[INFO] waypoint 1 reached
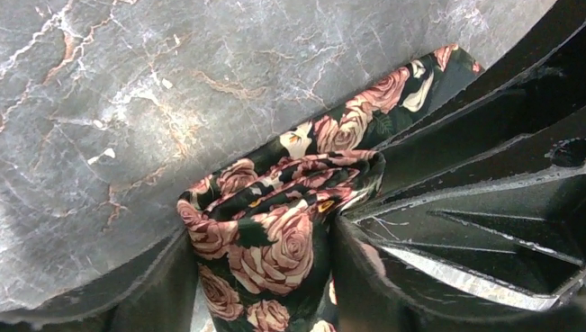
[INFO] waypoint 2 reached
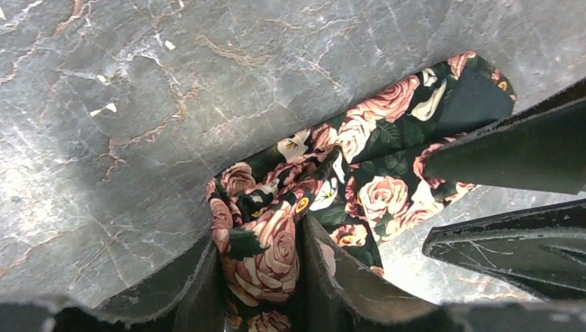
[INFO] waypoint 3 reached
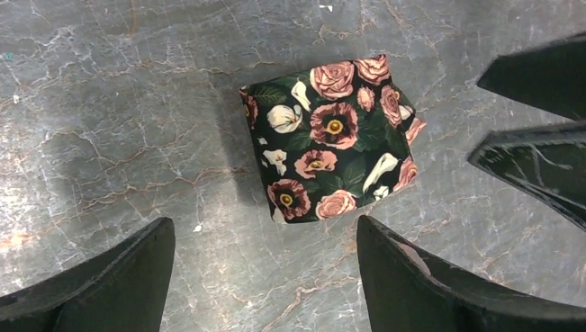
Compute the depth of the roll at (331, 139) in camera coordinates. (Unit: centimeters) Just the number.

18.0

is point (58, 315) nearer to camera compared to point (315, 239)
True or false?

true

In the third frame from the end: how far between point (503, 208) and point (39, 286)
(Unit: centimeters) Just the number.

15.8

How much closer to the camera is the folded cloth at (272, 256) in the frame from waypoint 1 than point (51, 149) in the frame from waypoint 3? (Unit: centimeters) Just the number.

5.5

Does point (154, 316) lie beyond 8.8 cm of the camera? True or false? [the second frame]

false

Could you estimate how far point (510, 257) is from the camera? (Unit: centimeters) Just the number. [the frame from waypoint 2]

12.7

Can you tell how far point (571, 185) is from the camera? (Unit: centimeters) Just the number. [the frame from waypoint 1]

12.8

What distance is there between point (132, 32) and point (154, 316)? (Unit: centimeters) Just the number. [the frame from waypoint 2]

11.3

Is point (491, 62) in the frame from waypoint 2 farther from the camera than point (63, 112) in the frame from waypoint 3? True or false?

true

